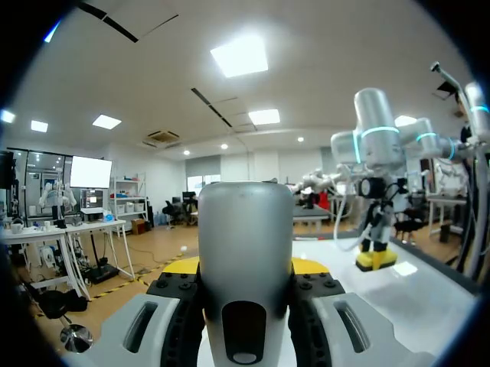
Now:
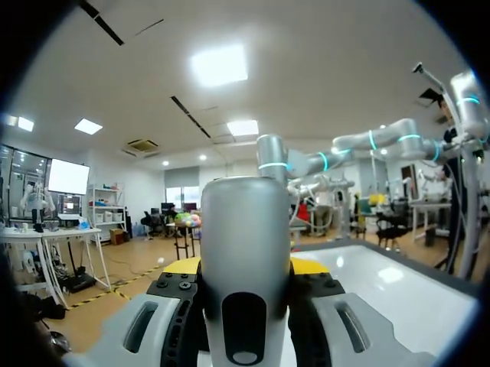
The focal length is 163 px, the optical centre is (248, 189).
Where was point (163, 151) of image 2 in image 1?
[184, 141]
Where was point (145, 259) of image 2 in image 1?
[167, 248]
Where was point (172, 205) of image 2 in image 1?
[194, 193]
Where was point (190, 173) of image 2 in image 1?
[211, 161]
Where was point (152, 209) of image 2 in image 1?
[174, 198]
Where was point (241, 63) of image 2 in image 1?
[261, 55]
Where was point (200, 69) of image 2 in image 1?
[220, 61]
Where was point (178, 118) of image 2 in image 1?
[199, 109]
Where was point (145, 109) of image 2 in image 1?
[164, 102]
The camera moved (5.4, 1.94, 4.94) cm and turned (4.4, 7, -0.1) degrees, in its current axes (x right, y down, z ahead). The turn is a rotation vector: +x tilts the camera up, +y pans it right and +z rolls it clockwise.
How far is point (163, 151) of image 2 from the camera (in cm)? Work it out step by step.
Same point in image 1: (184, 141)
Lens distortion: too large to triangulate
Estimated depth ≈ 412.3 cm
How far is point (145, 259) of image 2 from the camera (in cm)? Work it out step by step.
Same point in image 1: (167, 248)
Lens distortion: too large to triangulate
Estimated depth ≈ 234.4 cm
